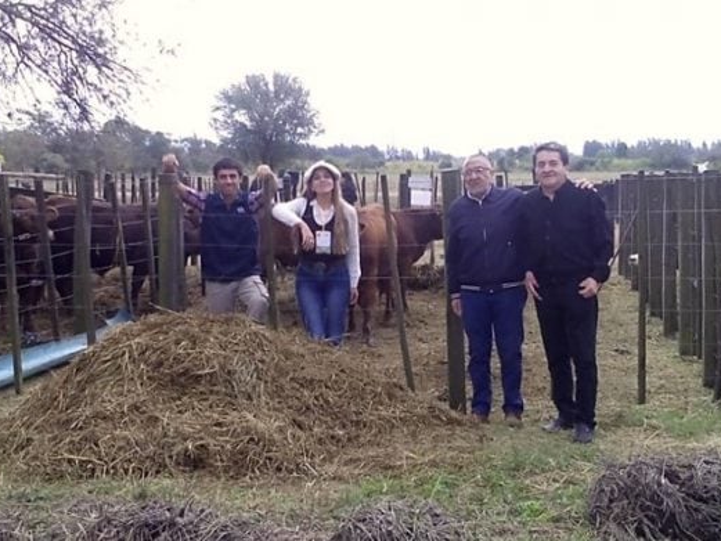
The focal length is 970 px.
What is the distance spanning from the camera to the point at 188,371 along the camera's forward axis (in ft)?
19.4

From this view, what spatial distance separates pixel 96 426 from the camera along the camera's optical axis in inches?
220

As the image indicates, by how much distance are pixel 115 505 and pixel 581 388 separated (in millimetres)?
3036

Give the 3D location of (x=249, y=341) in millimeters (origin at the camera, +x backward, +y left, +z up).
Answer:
(-6196, 707, -451)

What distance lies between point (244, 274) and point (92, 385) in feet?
5.96

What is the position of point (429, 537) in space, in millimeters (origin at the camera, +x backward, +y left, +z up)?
(-4203, -300, -1158)

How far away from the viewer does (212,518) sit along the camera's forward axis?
4379 mm

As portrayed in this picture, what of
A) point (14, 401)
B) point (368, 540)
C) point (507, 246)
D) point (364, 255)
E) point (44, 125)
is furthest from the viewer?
point (44, 125)

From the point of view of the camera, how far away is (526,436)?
6163 mm

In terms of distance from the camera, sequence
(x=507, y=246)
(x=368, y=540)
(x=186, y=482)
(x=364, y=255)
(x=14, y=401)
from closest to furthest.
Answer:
(x=368, y=540) → (x=186, y=482) → (x=507, y=246) → (x=14, y=401) → (x=364, y=255)

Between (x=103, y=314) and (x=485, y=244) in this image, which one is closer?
(x=485, y=244)

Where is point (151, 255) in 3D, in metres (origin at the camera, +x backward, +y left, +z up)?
(-10.60, 2.28, 0.17)

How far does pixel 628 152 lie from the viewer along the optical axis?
6274 cm

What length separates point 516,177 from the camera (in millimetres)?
40277

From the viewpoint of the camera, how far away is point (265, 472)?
5344mm

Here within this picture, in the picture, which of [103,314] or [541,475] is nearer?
[541,475]

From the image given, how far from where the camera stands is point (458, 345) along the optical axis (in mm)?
6828

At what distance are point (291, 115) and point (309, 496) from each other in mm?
41799

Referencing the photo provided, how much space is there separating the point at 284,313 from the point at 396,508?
729 centimetres

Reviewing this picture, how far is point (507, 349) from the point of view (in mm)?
6355

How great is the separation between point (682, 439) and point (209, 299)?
3.58m

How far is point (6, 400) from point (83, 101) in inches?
231
